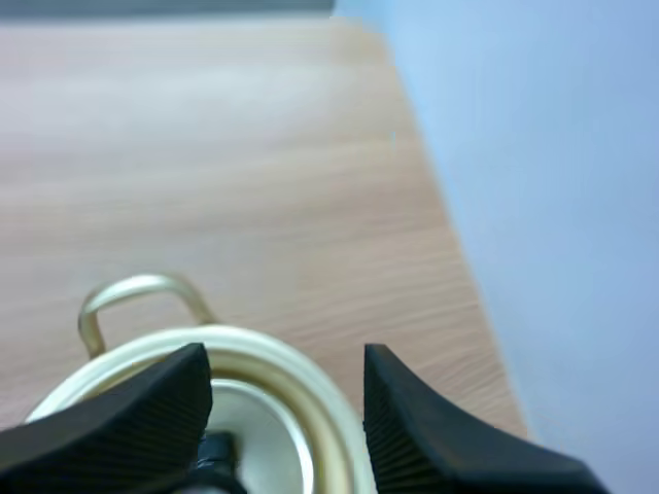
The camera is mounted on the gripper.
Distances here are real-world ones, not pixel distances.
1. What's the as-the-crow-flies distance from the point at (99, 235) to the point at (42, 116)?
The distance is about 112 mm.
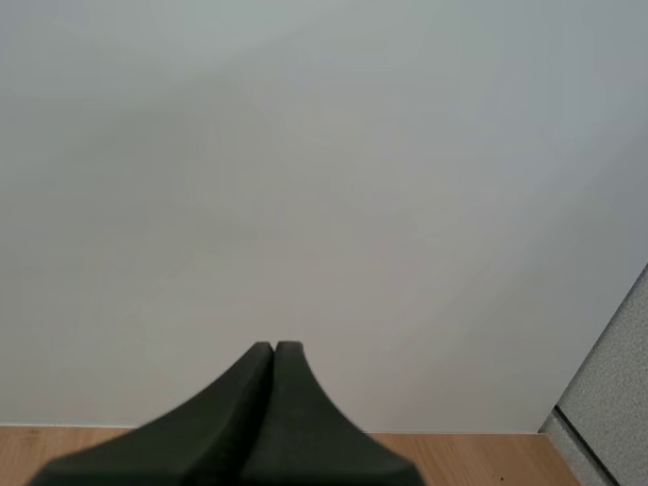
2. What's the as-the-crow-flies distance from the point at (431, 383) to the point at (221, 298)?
The distance is about 235 mm.
